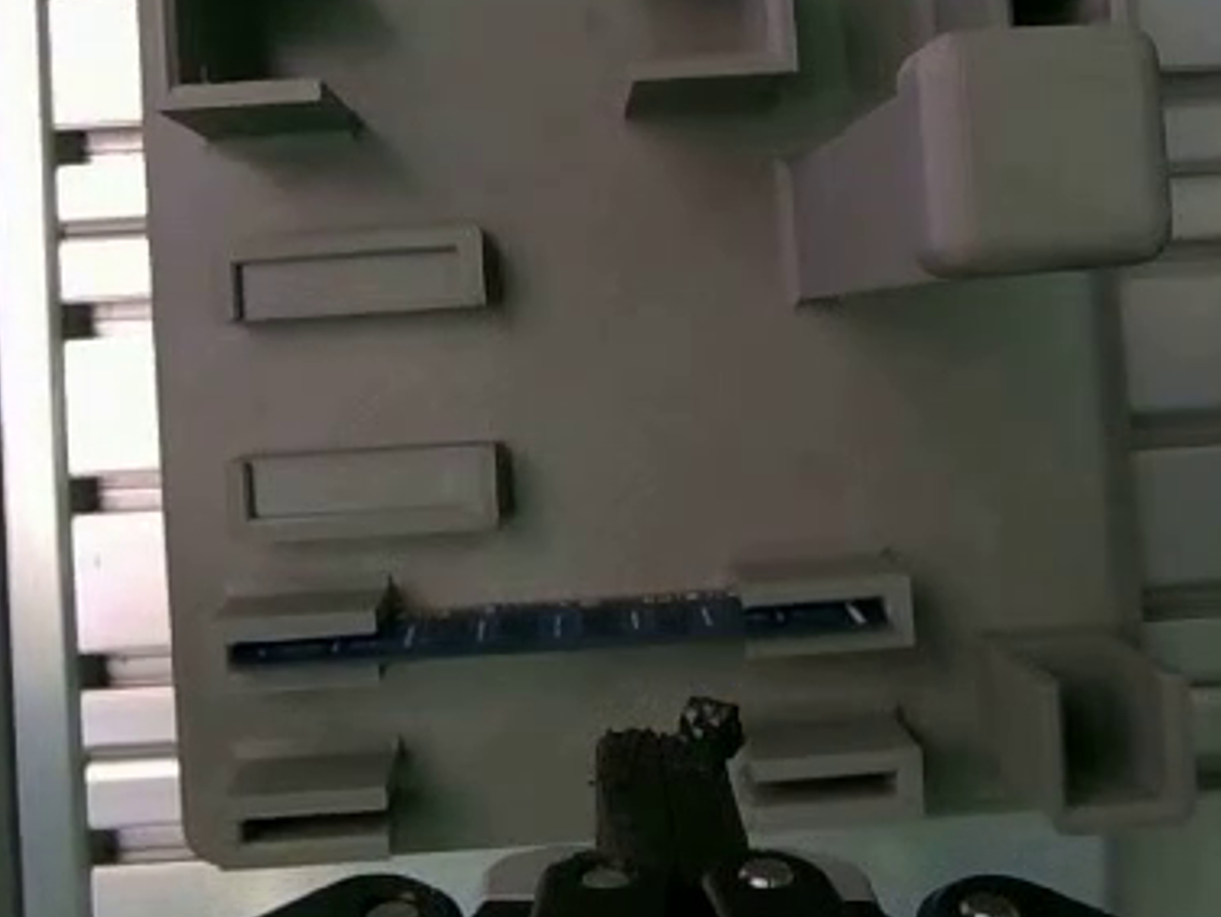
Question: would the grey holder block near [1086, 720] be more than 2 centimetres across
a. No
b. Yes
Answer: b

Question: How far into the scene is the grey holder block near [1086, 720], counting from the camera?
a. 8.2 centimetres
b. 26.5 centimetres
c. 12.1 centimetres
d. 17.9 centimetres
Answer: b

